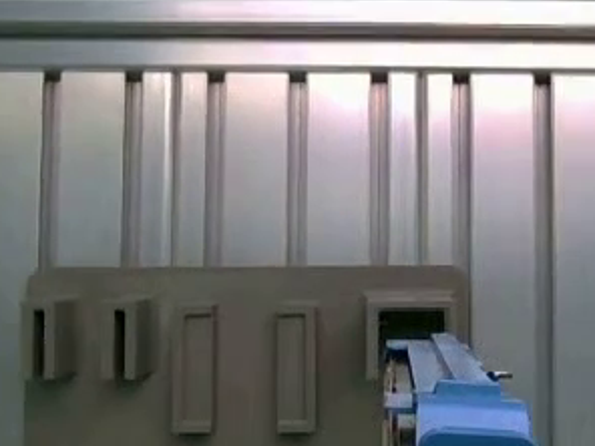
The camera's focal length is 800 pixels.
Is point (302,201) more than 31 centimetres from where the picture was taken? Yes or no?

yes

